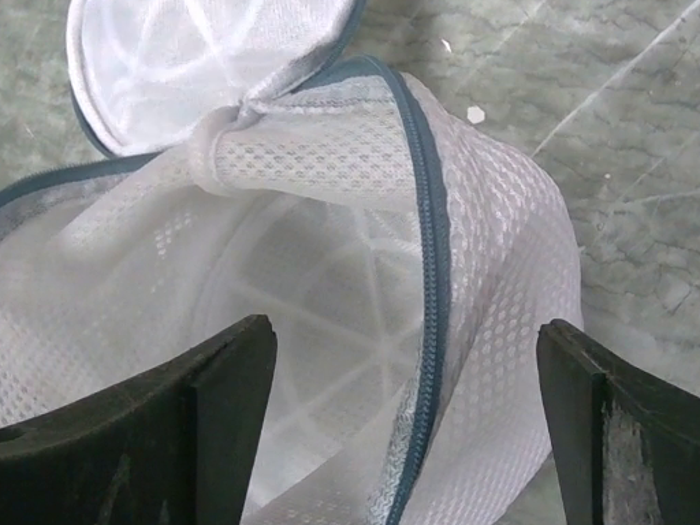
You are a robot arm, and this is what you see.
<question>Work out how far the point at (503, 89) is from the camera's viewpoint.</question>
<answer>220 mm, roughly.</answer>
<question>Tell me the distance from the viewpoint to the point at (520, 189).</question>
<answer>The point at (520, 189) sits about 134 mm away.</answer>
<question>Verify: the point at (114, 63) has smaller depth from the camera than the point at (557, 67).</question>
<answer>no</answer>
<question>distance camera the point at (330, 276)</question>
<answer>The depth is 256 mm.</answer>
